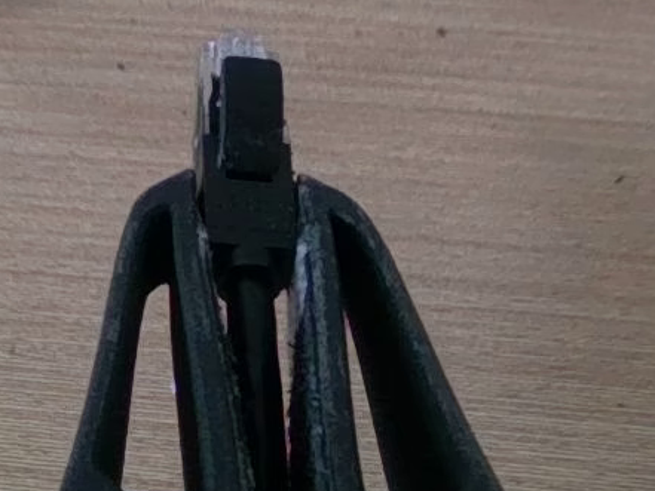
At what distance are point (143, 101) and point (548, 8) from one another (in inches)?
3.08

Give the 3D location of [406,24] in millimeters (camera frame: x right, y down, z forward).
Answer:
(14, -42, 186)

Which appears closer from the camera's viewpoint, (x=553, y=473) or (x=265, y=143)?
(x=265, y=143)

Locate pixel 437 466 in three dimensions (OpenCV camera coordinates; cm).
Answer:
(0.9, 2.0, 8.9)

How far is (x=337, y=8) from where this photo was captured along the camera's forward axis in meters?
0.19

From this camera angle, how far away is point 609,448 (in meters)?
0.15

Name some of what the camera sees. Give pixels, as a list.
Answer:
- ethernet cable (244, 126)

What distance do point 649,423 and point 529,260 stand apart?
0.100 feet

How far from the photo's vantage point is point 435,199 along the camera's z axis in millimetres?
169

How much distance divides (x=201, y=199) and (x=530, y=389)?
67mm

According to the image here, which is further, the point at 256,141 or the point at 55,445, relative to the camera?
the point at 55,445

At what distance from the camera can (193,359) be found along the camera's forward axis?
95mm

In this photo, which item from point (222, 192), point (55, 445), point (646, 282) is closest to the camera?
point (222, 192)

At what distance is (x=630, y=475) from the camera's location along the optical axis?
149 mm

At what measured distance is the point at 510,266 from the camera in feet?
0.54

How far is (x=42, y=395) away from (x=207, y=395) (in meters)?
0.07

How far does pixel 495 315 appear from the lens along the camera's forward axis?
6.29 inches

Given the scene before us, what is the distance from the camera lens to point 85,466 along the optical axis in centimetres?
8.2
